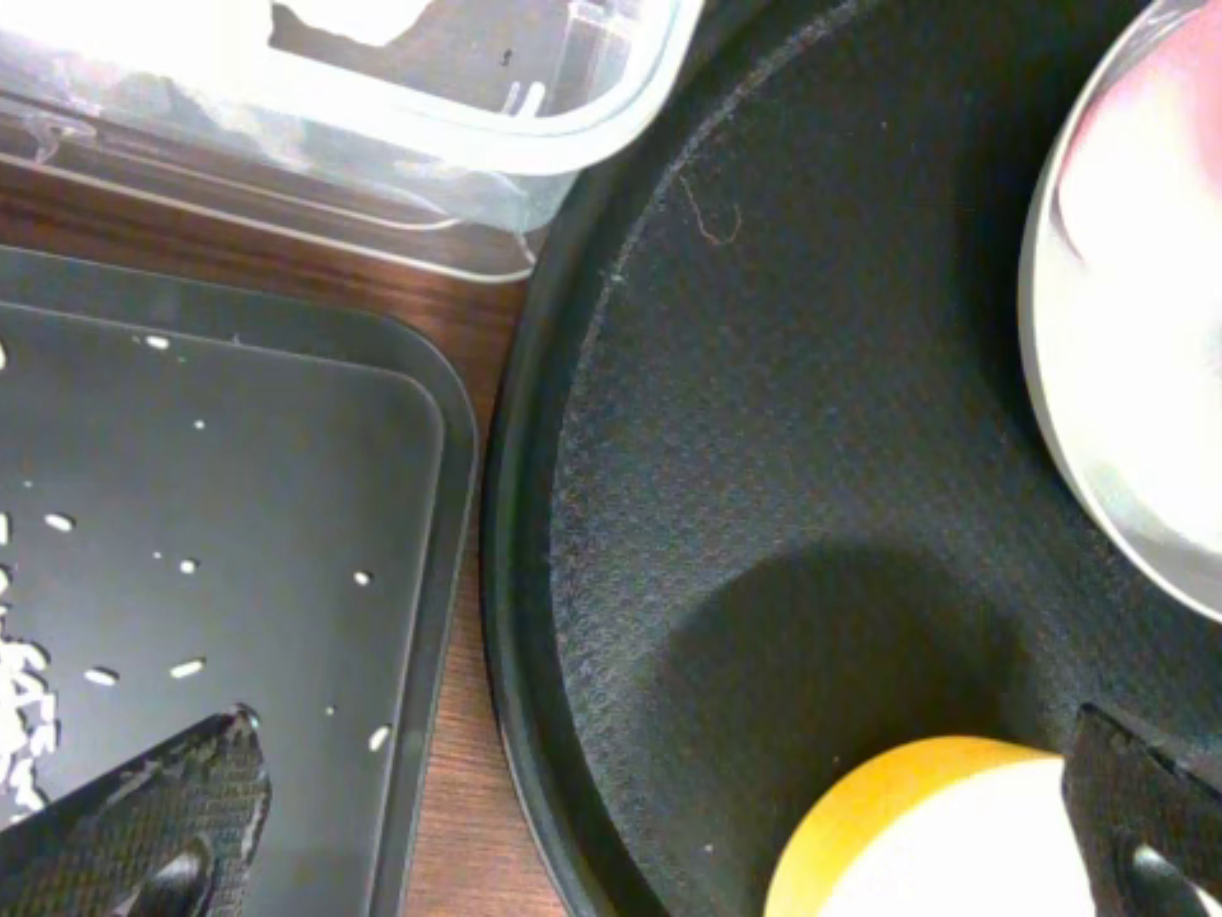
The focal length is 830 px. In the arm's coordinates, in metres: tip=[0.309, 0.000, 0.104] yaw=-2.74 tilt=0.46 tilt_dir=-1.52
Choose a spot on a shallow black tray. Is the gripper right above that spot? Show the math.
Shallow black tray: pixel (304, 495)
Spot straight below the gripper: (591, 582)
Gap right in the image ~ -0.067 m
Gap up in the image ~ 0.021 m
Image right, in the arm's axes = (cos(yaw), sin(yaw)) = (cos(-2.74), sin(-2.74)) = (-0.920, -0.391)
Image up, in the arm's axes = (-sin(yaw), cos(yaw)) = (0.391, -0.920)
Move = gap right * image right + gap up * image up = -0.067 * (-0.920, -0.391) + 0.021 * (0.391, -0.920) = (0.070, 0.007) m
Goal = tip + move = (0.309, 0.000) + (0.070, 0.007) = (0.379, 0.007) m
Length of the move = sqrt(0.070**2 + 0.007**2) = 0.070 m
Lined up (within 0.02 m)? 0.070 >= 0.02, so no
